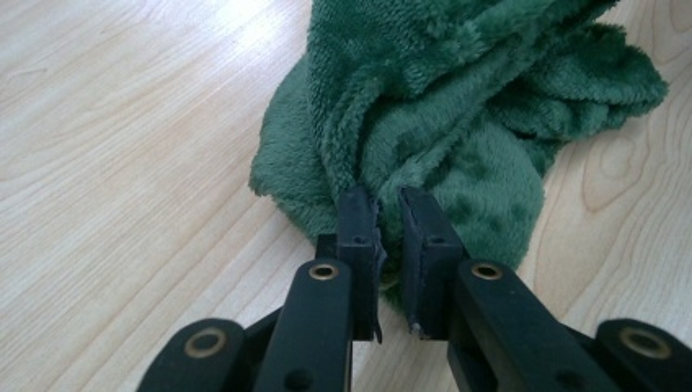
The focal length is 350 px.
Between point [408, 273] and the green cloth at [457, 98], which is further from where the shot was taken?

I'd go with the green cloth at [457, 98].

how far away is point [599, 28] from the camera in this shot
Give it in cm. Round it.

Somewhere near 13 centimetres.

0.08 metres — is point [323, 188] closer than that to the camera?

Nope.

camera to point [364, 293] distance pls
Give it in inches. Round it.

3 inches from the camera.

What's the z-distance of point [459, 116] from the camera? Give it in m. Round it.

Approximately 0.11 metres.

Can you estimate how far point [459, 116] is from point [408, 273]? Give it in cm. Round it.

Looks like 5 centimetres.

